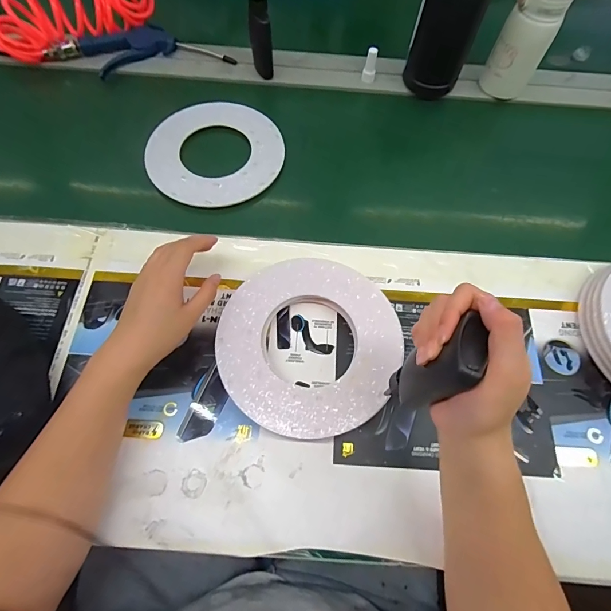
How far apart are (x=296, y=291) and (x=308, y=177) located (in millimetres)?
596

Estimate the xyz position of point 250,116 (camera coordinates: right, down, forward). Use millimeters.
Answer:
(-83, -285, 552)

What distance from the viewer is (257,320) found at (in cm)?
41.2

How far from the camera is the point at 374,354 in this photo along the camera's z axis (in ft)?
1.288

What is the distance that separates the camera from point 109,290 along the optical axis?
45.6cm

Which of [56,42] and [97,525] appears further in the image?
[56,42]

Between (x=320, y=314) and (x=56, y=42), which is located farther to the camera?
(x=56, y=42)

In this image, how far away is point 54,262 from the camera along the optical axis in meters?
0.467

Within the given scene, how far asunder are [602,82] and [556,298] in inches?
17.85

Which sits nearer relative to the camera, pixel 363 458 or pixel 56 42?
pixel 363 458

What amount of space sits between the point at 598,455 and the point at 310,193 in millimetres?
806

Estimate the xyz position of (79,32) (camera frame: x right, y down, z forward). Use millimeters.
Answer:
(-354, -429, 574)

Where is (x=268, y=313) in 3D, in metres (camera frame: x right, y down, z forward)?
(-0.041, 0.008, 0.416)

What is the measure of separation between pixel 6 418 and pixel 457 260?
0.525 meters

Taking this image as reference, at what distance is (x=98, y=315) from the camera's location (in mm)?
440

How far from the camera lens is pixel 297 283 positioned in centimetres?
42.5

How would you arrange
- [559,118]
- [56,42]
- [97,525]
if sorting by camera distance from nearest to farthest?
1. [97,525]
2. [56,42]
3. [559,118]

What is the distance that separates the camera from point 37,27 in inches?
22.30

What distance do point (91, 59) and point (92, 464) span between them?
61.6 cm

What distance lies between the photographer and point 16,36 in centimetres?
56.1

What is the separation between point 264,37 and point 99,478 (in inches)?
23.66

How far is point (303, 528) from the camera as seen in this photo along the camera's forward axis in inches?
14.45

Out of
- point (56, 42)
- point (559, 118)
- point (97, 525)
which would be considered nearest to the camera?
point (97, 525)
